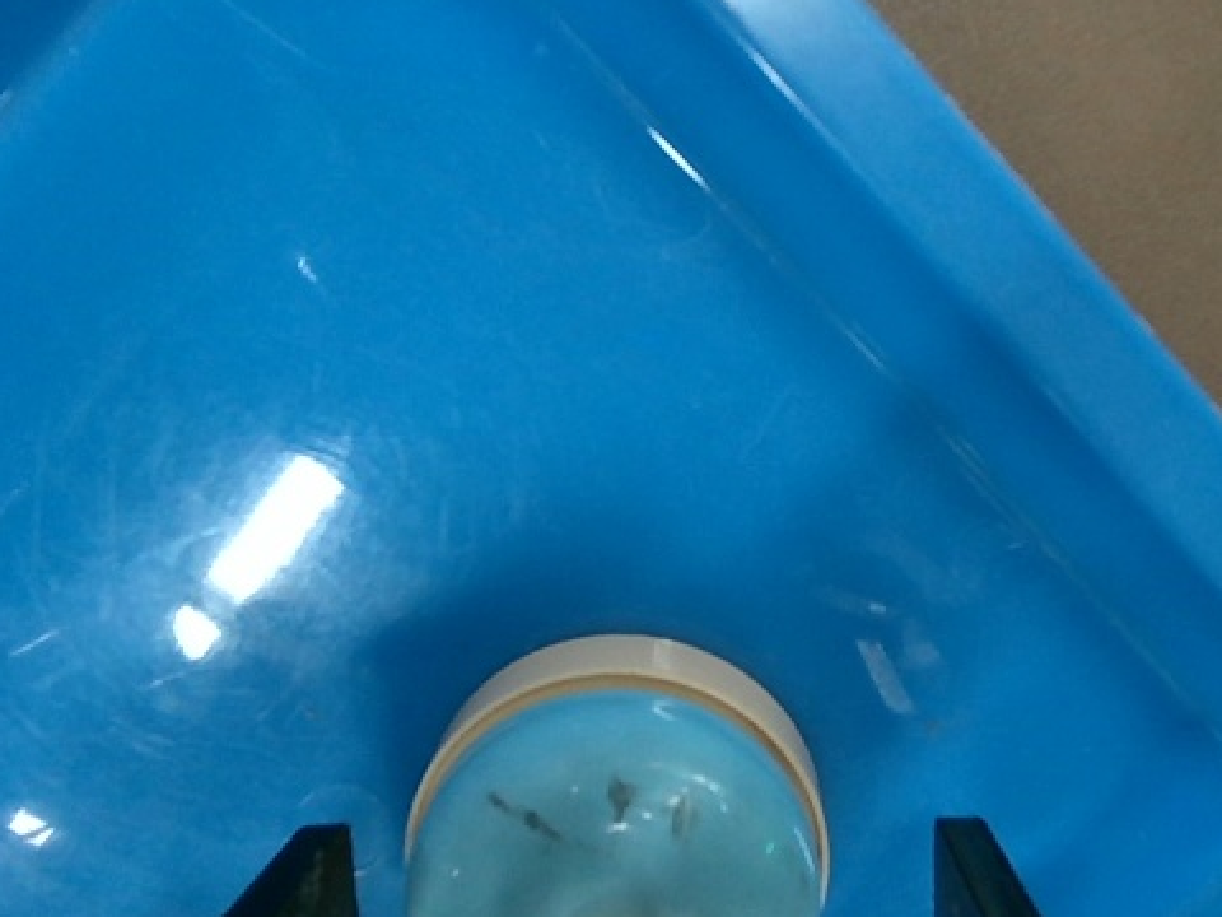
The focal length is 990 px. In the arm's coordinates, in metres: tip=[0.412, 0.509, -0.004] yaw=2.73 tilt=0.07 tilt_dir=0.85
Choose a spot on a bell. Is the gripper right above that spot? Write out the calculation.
Bell: pixel (619, 874)
Going straight down, the gripper lands at: (643, 839)
Offset right in the image ≈ 0.000 m
Offset up in the image ≈ 0.017 m (measured parallel to the ground, though from here the point appears below the landing spot)
Image right, in the arm's axes = (cos(yaw), sin(yaw)) = (cos(2.73), sin(2.73)) = (-0.916, 0.400)
Image up, in the arm's axes = (-sin(yaw), cos(yaw)) = (-0.400, -0.916)
Move = offset right · image right + offset up · image up = 0.000 · (-0.916, 0.400) + 0.017 · (-0.400, -0.916) = (-0.007, -0.016) m
Goal = tip + move = (0.412, 0.509) + (-0.007, -0.016) = (0.405, 0.493) m
Distance to move = √((-0.007)² + (-0.016)²) = 0.017 m
Lined up (within 0.02 m)? 0.017 < 0.02, so yes
